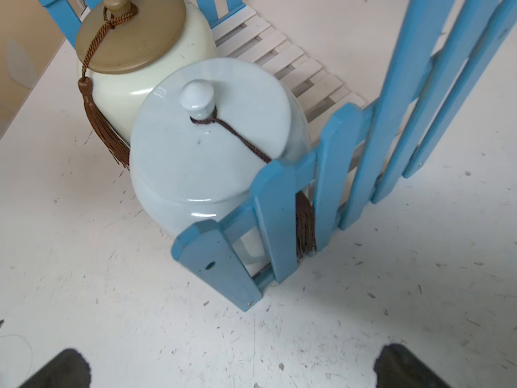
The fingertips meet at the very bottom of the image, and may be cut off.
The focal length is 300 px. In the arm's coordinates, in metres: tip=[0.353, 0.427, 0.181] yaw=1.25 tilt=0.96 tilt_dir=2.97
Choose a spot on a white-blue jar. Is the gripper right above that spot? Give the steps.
White-blue jar: at (184, 204)
Where the gripper would land: (270, 366)
Error right in the image ≈ -0.032 m
Error up in the image ≈ 0.073 m
Image right, in the arm's axes = (cos(yaw), sin(yaw)) = (cos(1.25), sin(1.25)) = (0.315, 0.949)
Image up, in the arm's axes = (-sin(yaw), cos(yaw)) = (-0.949, 0.315)
Move = error right × image right + error up × image up = -0.032 × (0.315, 0.949) + 0.073 × (-0.949, 0.315) = (-0.079, -0.007) m
New position = tip + move = (0.353, 0.427) + (-0.079, -0.007) = (0.274, 0.420) m
Length of the move = √((-0.079)² + (-0.007)²) = 0.079 m
Lined up (within 0.02 m)? 0.079 ≥ 0.02, so no
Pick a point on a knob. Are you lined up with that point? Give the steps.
Knob: at (197, 100)
Where the gripper would land: (270, 366)
Error right in the image ≈ -0.021 m
Error up in the image ≈ 0.123 m
Image right, in the arm's axes = (cos(yaw), sin(yaw)) = (cos(1.25), sin(1.25)) = (0.315, 0.949)
Image up, in the arm's axes = (-sin(yaw), cos(yaw)) = (-0.949, 0.315)
Move = error right × image right + error up × image up = -0.021 × (0.315, 0.949) + 0.123 × (-0.949, 0.315) = (-0.123, 0.019) m
New position = tip + move = (0.353, 0.427) + (-0.123, 0.019) = (0.230, 0.446) m
Length of the move = √((-0.123)² + 0.019²) = 0.124 m
Lined up (within 0.02 m)? 0.124 ≥ 0.02, so no
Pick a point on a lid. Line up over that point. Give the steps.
Lid: at (244, 92)
Where the gripper would land: (270, 366)
Error right in the image ≈ 0.004 m
Error up in the image ≈ 0.138 m
Image right, in the arm's axes = (cos(yaw), sin(yaw)) = (cos(1.25), sin(1.25)) = (0.315, 0.949)
Image up, in the arm's axes = (-sin(yaw), cos(yaw)) = (-0.949, 0.315)
Move = error right × image right + error up × image up = 0.004 × (0.315, 0.949) + 0.138 × (-0.949, 0.315) = (-0.130, 0.047) m
New position = tip + move = (0.353, 0.427) + (-0.130, 0.047) = (0.223, 0.474) m
Length of the move = √((-0.130)² + 0.047²) = 0.138 m
Lined up to begin with (within 0.02 m)? 0.138 ≥ 0.02, so no
